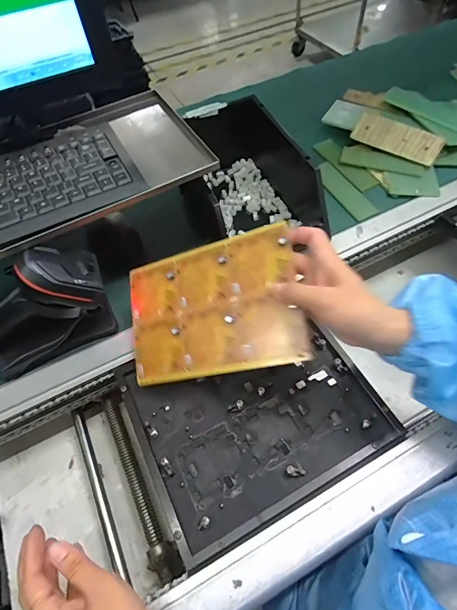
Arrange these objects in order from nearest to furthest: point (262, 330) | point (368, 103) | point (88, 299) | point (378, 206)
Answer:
point (262, 330) < point (88, 299) < point (378, 206) < point (368, 103)

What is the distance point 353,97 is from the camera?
692 mm

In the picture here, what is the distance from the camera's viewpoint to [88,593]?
0.918 ft

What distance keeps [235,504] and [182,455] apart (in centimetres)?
7.7

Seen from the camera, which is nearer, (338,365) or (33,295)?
(33,295)

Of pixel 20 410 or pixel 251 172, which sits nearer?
pixel 20 410

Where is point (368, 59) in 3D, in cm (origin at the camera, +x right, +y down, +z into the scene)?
(31.2, -54.9, 78.4)

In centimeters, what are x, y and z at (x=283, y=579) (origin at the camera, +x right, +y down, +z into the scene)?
(5.2, 25.7, 32.8)

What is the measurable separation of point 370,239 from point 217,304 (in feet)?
0.93

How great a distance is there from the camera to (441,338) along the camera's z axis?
290 mm

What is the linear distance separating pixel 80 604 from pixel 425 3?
9.875ft

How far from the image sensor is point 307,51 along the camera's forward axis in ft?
6.76

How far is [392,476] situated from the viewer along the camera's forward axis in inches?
14.34

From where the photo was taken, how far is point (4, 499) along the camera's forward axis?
477mm

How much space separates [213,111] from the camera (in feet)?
1.73

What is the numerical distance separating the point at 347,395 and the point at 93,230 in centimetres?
44.1

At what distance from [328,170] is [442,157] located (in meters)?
0.20

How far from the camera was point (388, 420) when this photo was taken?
1.290ft

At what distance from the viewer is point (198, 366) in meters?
0.39

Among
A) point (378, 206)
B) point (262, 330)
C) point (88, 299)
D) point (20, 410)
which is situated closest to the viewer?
point (262, 330)

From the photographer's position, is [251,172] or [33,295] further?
[251,172]

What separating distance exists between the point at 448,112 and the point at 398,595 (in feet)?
2.47

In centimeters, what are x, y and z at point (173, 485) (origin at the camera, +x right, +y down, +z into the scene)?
(-5.9, 19.4, 37.9)
